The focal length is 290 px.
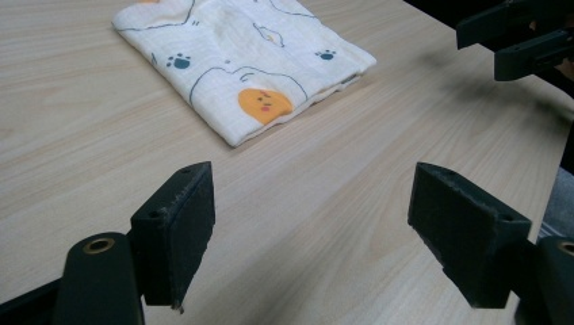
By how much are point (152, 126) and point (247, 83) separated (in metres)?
0.067

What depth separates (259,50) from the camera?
214 millimetres

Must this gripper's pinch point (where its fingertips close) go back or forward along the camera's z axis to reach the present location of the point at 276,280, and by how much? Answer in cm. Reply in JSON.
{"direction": "forward", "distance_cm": 1.9}

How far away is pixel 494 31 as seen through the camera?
252 mm

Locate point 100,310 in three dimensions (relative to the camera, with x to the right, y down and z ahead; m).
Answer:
(-0.030, 0.024, 0.047)

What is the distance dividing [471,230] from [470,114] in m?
0.234

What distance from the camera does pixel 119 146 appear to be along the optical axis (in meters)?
0.155

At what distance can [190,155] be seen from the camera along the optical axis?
6.39 inches

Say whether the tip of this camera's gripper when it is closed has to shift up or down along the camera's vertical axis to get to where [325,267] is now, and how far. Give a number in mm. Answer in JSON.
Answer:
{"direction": "down", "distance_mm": 44}

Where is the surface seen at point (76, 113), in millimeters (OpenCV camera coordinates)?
(-116, -27, 162)

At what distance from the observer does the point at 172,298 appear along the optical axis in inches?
2.65

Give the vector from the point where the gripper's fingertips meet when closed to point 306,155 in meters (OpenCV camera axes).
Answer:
(0.002, -0.011, 0.070)

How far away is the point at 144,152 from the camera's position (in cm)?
15.6

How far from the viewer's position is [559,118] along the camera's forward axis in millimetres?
299

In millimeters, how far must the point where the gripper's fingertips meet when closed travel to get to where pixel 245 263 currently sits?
53

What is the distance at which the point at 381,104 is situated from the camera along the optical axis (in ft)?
0.777

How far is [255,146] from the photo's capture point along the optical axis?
0.177 meters

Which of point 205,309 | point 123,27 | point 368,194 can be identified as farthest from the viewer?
point 123,27

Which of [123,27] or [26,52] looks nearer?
[26,52]

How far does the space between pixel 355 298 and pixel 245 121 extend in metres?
0.111

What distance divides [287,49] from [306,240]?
0.152 m

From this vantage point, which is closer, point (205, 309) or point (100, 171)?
point (205, 309)

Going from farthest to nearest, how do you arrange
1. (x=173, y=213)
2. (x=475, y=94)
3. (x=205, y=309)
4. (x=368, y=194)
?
(x=475, y=94)
(x=368, y=194)
(x=205, y=309)
(x=173, y=213)

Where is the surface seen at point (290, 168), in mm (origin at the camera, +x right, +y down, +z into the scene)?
(3, 4, 173)

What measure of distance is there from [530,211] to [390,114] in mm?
116

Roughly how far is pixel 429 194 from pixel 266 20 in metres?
0.215

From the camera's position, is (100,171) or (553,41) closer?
(100,171)
